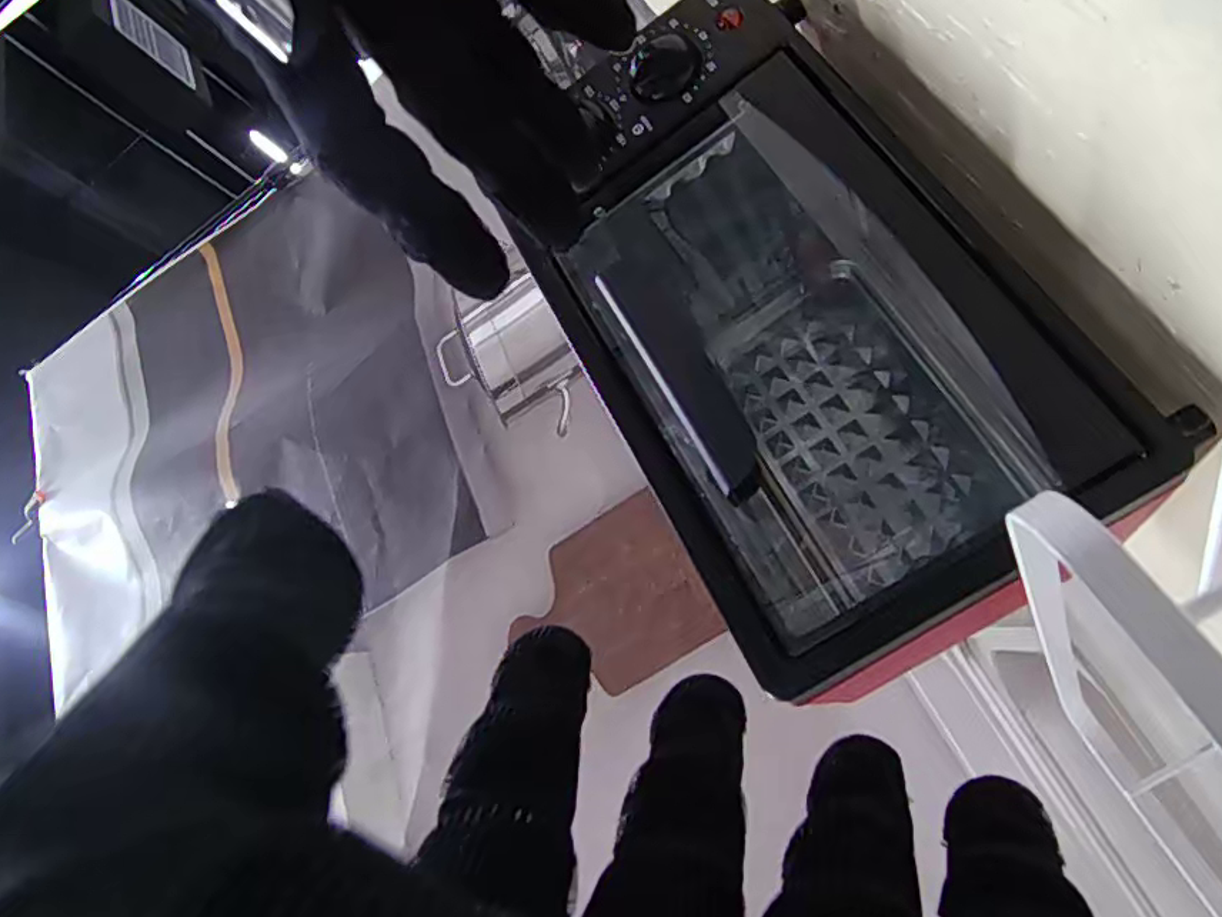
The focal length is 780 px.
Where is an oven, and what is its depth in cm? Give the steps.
Position in the image: (858, 392)
Edge pixels: (636, 458), (965, 213)
Span in pixels = √((965 - 636)² + (458 - 213)²) = 410 px
Physical span ≈ 17.5 cm
Distance = focal length × physical span / span in pixels = 780 × 17.5 / 410 = 33.3 cm
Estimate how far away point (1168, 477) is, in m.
0.28
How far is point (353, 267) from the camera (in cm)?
96.5
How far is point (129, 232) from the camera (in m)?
3.84
